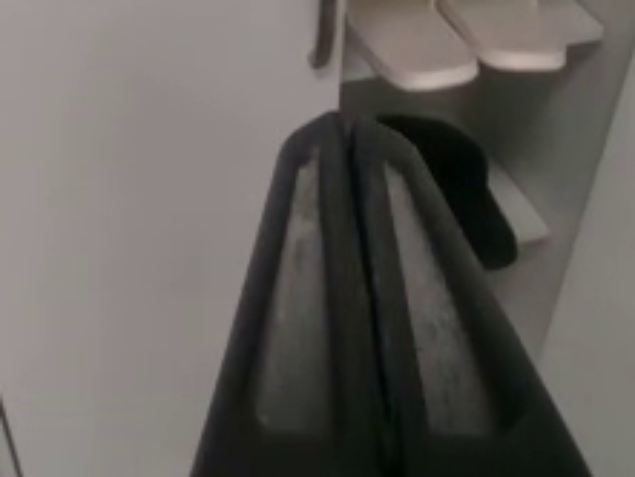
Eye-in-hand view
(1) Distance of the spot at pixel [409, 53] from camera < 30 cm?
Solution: no
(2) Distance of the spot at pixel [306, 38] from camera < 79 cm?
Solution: yes
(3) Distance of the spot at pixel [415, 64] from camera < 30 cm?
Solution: no
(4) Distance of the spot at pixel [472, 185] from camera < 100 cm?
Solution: yes
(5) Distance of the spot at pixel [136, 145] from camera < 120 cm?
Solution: yes
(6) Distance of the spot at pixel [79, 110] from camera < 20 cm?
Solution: no
